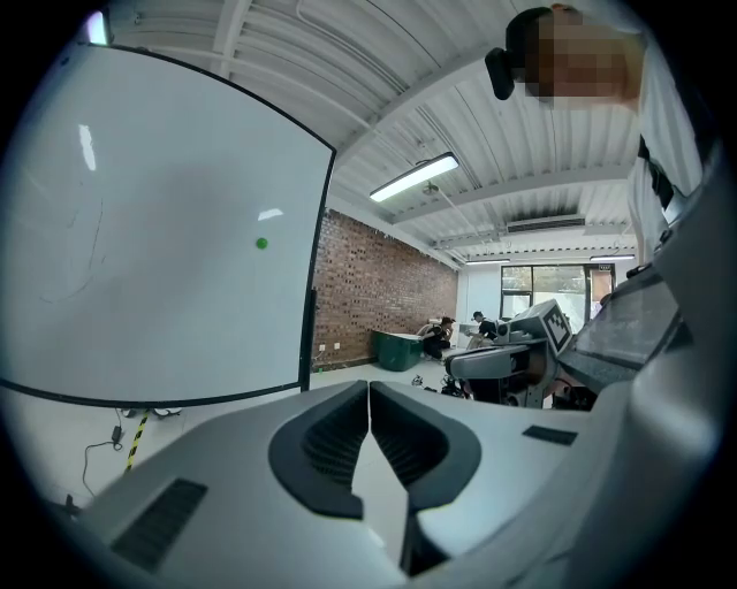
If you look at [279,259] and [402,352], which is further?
[402,352]

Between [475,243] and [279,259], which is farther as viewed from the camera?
[475,243]

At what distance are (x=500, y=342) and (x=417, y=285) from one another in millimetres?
4077

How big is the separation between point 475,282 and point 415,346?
11.351ft

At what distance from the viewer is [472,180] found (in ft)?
7.131

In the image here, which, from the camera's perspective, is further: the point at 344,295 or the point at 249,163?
the point at 344,295

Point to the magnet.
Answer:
(261, 242)

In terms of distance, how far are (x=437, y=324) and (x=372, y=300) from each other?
83.30 inches

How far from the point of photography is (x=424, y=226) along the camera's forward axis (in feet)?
12.562

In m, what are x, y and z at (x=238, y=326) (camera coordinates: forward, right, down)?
(0.414, -0.363, 0.093)

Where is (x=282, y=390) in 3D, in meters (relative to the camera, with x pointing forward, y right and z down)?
(0.520, -0.300, 0.340)

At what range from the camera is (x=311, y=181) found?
1.849 ft

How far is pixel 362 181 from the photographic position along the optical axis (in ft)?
8.522

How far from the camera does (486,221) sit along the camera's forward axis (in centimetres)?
321.6

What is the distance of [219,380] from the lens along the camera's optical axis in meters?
0.361

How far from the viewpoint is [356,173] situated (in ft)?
7.867

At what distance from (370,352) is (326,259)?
1.929m

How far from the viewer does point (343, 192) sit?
2807 millimetres
